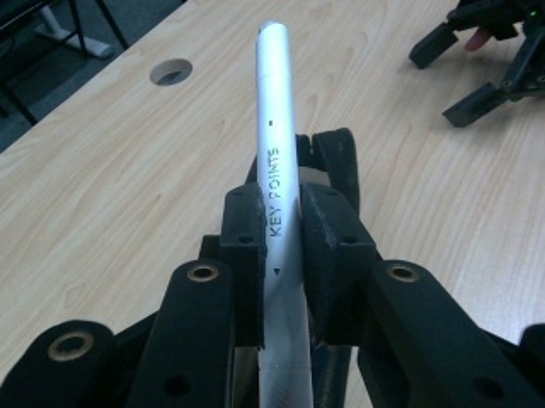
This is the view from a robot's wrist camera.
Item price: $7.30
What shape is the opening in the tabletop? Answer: The opening is round.
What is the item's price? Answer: $7.30
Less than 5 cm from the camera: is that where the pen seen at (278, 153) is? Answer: No.
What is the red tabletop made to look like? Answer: It's not red; it's pale wood.
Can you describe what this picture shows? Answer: A black gripper is holding a slim white object with printed text above a light wood-look table, with part of another black gripper at the upper right.
